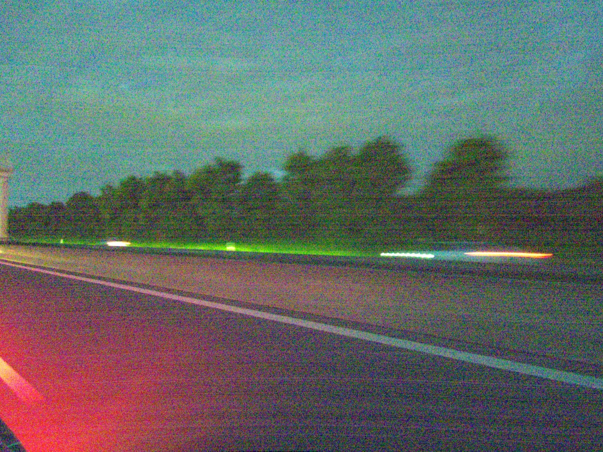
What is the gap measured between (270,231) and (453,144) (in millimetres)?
20296

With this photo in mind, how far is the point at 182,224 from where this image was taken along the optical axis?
51.0 m

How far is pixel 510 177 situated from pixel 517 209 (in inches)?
84.7

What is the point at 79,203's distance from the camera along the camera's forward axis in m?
72.5

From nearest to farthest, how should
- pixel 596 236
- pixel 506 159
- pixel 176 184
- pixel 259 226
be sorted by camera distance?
pixel 596 236, pixel 506 159, pixel 259 226, pixel 176 184

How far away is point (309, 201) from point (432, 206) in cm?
1124

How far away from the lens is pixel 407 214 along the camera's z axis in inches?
1241

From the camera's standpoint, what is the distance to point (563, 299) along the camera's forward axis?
14.5 ft

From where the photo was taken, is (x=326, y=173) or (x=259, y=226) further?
(x=259, y=226)

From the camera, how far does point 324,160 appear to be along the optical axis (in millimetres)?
36598

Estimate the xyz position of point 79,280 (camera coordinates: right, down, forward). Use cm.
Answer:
(-666, 159, 1093)

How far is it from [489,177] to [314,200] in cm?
1445

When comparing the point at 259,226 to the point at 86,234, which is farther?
the point at 86,234

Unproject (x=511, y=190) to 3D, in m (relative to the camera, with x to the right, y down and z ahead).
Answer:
(14.35, -2.39, 26.61)

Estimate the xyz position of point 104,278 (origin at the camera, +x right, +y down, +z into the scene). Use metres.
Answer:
(-6.09, 1.59, 11.33)

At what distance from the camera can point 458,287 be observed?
5107mm

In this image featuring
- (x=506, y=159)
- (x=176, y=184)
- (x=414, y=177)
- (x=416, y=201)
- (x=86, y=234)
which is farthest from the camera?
(x=86, y=234)

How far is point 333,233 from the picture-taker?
3535 cm

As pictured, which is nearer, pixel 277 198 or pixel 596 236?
pixel 596 236

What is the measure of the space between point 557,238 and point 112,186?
71.0m

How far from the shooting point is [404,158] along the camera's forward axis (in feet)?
103

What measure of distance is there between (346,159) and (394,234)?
797cm

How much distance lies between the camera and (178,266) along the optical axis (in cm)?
926
